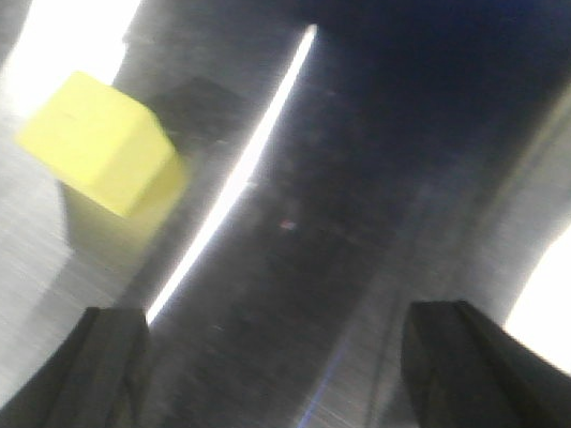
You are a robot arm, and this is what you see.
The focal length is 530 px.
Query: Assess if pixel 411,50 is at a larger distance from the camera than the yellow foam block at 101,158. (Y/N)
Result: Y
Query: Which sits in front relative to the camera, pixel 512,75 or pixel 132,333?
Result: pixel 132,333
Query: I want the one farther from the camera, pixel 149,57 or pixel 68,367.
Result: pixel 149,57
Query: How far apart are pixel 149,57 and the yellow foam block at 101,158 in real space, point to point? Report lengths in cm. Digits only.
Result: 14.2
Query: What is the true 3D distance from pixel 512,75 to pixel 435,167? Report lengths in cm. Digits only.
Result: 10.5
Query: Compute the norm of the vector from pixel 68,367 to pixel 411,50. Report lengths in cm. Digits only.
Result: 38.6
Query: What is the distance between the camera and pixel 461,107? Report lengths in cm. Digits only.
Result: 39.4
